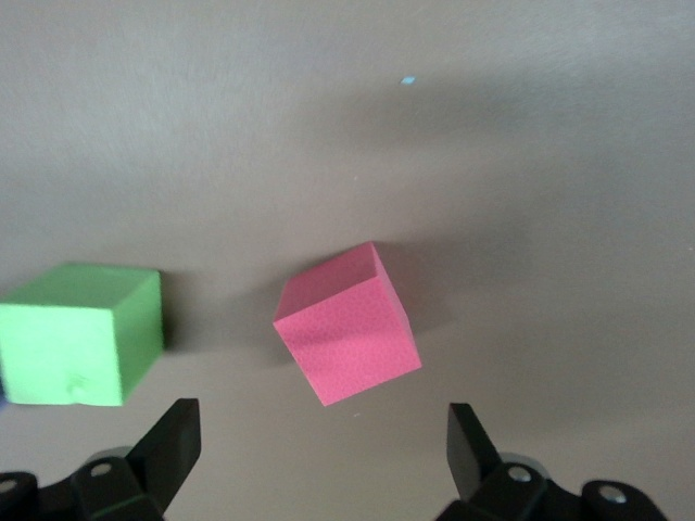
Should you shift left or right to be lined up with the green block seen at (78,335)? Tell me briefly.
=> The answer is left.
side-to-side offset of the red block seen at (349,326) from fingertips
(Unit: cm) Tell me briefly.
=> About 0.9 cm to the right.
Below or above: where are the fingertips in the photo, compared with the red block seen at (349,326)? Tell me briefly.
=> The fingertips appear below the red block seen at (349,326) in the photo.
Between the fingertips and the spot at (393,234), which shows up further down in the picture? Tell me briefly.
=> In the picture, the fingertips appear further down.
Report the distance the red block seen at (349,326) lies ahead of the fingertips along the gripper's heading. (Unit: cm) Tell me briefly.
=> The red block seen at (349,326): 5.7 cm.
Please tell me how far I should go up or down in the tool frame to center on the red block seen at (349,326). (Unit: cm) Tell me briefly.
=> A correction of 2.6 cm up.
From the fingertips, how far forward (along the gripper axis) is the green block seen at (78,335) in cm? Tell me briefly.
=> Around 5.2 cm to go.
